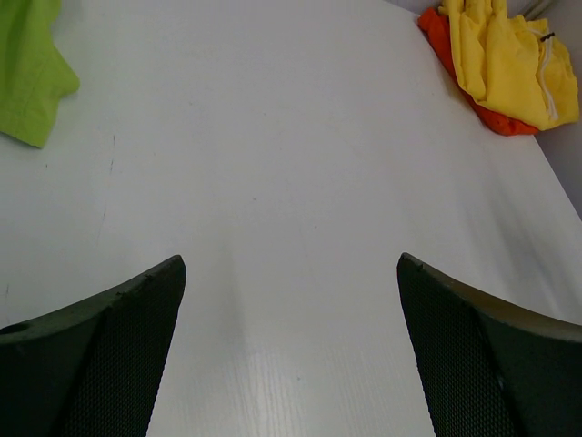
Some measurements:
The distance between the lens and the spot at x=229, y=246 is 31.2 centimetres.
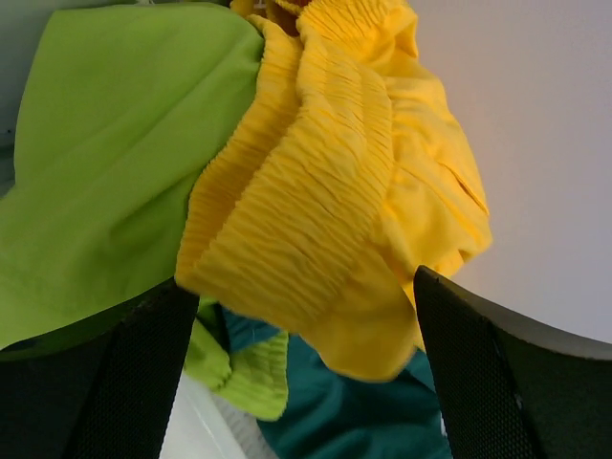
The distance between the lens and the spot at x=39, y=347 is 7.7 centimetres.
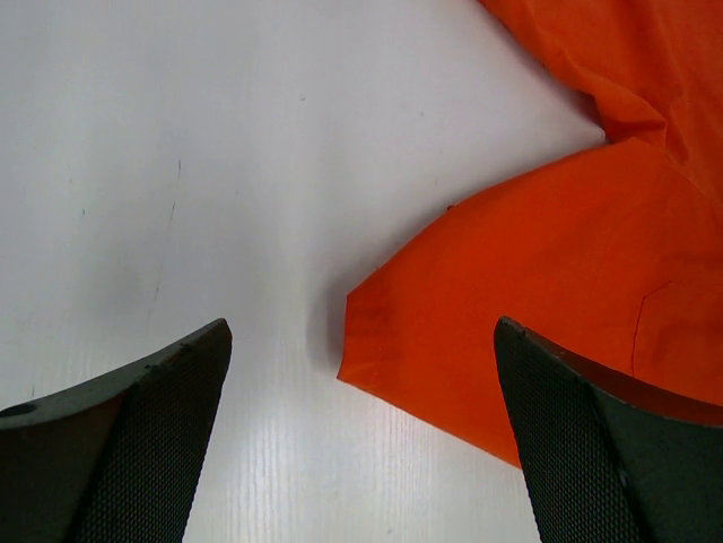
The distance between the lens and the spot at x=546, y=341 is 11.9 centimetres.
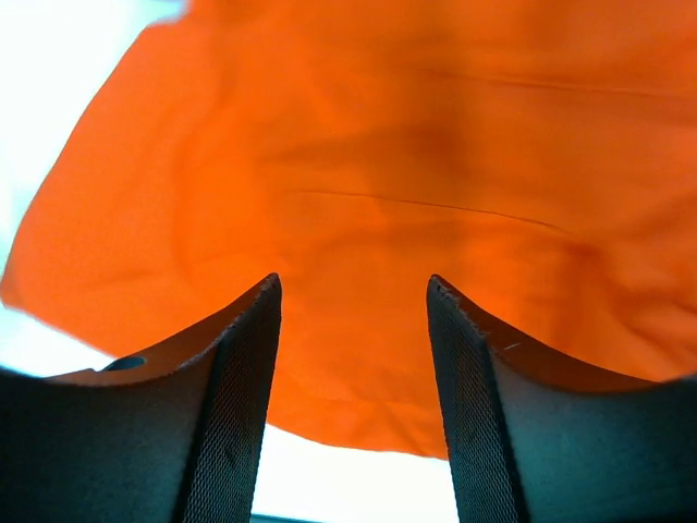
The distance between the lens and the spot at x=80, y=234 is 31.9 centimetres.
